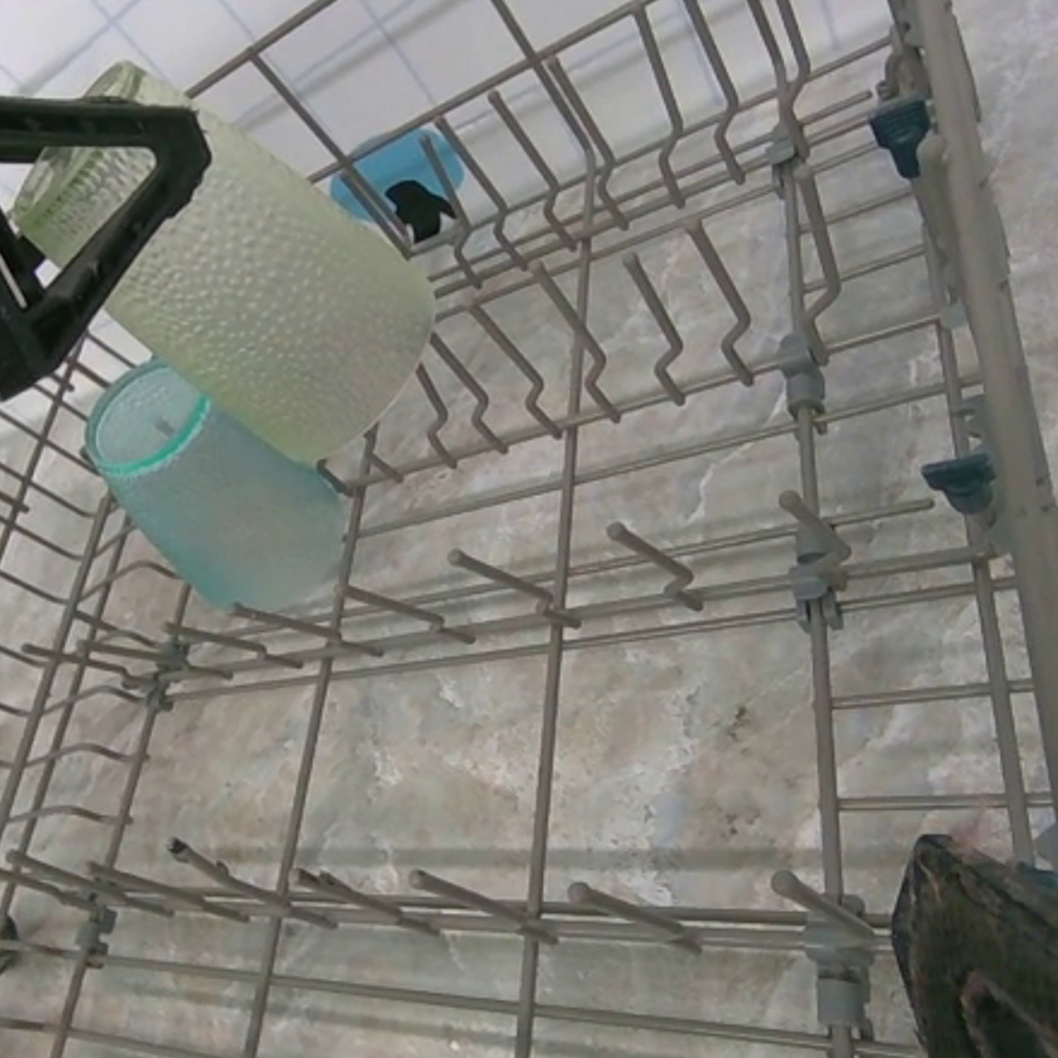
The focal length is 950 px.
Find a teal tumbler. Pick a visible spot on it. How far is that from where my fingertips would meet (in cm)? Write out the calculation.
Where the fingertips would meet: pixel (437, 890), depth ≈ 9.5 cm
Teal tumbler: pixel (205, 486), depth ≈ 35.2 cm
Ahead = object depth − fingertip depth = 35.2 − 9.5 = 25.7 cm
Right of the fingertips ≈ -8.1 cm
Down from the fingertips ≈ -5.7 cm
Distance = √(ahead² + right² + down²) = √(25.7² + (-8.1)² + (-5.7)²) = 27.5 cm
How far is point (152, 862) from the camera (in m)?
0.45
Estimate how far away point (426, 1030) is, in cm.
32.6
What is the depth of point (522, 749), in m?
0.36
